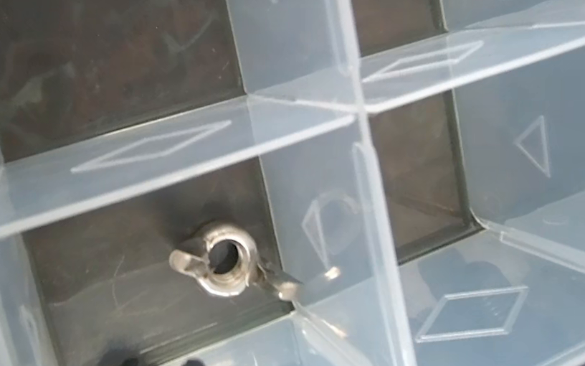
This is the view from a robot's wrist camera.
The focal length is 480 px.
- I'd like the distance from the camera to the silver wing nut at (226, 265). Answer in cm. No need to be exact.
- It's roughly 15cm from the lens.
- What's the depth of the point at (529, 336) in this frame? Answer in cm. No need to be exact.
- It's 14cm away.
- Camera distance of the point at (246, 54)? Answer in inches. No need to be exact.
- The depth is 5in.
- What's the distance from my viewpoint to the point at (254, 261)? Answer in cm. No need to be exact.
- Somewhere near 15cm.
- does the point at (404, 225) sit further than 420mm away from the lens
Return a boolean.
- False
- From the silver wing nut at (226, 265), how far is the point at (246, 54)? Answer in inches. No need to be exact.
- Close to 2in.
